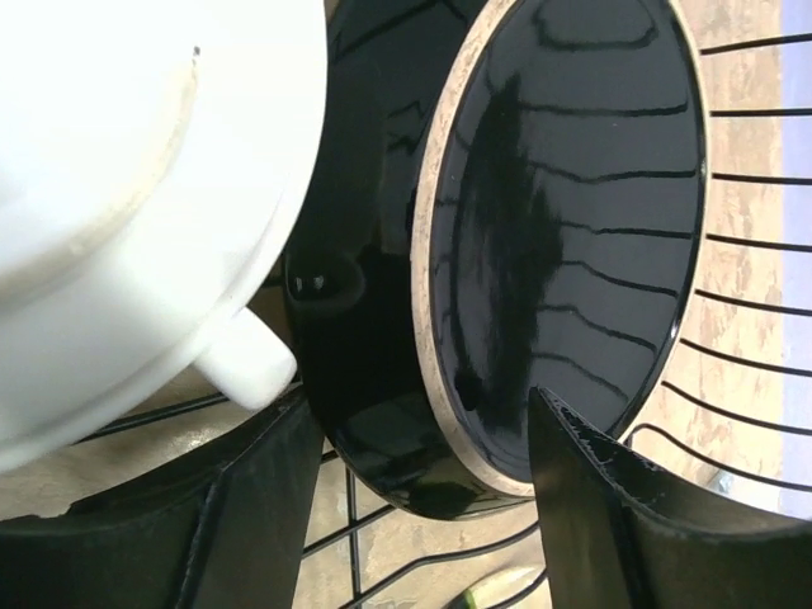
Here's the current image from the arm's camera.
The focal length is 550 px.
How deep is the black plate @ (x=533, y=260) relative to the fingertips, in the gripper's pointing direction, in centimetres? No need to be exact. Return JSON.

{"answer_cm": 4}

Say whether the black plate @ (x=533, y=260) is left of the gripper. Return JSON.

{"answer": false}

